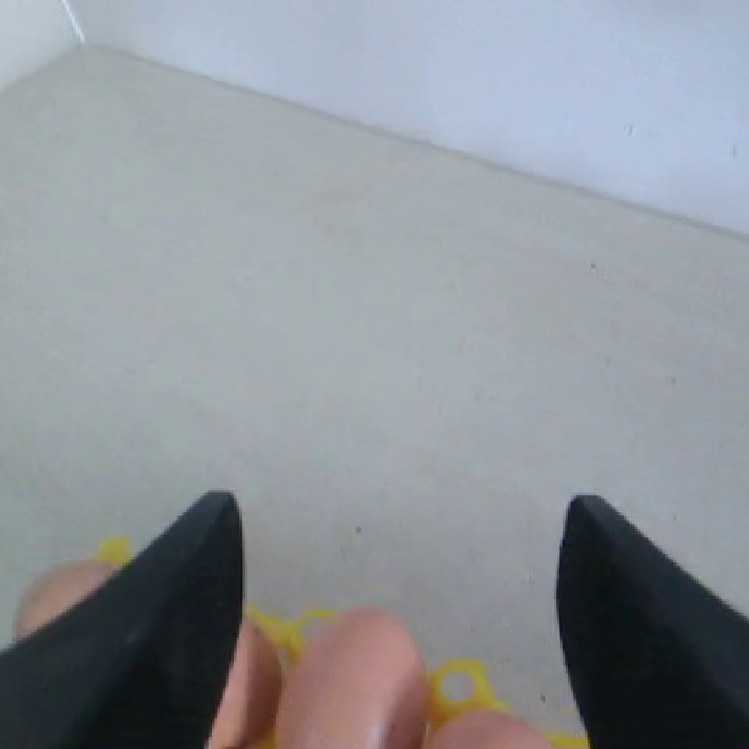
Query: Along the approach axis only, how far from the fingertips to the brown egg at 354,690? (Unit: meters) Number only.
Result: 0.059
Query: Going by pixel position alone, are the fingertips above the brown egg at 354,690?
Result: yes
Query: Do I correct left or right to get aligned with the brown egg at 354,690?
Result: left
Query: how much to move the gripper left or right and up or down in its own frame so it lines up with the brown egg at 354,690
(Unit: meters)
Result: 0.013 to the left, then 0.087 down
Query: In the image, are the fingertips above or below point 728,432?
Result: below
